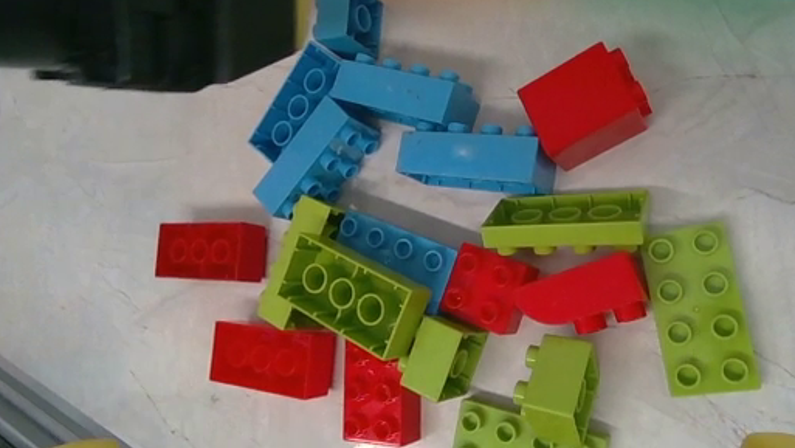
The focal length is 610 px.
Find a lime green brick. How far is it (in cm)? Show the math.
Position in the image: (702, 329)
Edge pixels: (683, 228), (716, 392)
Size in pixels = √((716 − 683)² + (392 − 228)²) = 167 px
Actual size ≈ 6.3 cm
Depth = focal length × actual size / size in pixels = 610 × 6.3 / 167 = 23.0 cm
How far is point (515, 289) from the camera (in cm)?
24.3
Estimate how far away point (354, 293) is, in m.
0.259
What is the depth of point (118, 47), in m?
0.186
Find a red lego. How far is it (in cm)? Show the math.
Position in the image: (586, 106)
Edge pixels: (537, 131), (635, 79)
Size in pixels = √((635 − 537)² + (131 − 79)²) = 111 px
Actual size ≈ 4.2 cm
Depth = focal length × actual size / size in pixels = 610 × 4.2 / 111 = 23.1 cm
